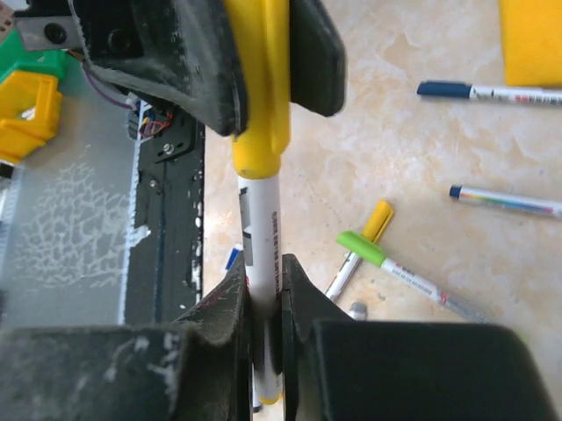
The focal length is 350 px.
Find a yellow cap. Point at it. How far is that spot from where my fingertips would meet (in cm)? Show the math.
Where the fingertips would meet: at (272, 260), depth ≈ 14.9 cm
Yellow cap: at (381, 215), depth ≈ 28.1 cm
Ahead = object depth − fingertip depth = 28.1 − 14.9 = 13.2 cm
Right of the fingertips ≈ 8.6 cm
Down from the fingertips ≈ -1.9 cm
Total distance = √(ahead² + right² + down²) = √(13.2² + 8.6² + (-1.9)²) = 15.9 cm
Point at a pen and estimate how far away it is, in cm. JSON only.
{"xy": [469, 195], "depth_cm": 25.1}
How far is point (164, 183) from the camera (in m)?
0.444
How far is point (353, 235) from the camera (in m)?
0.278
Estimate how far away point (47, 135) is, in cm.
64.2
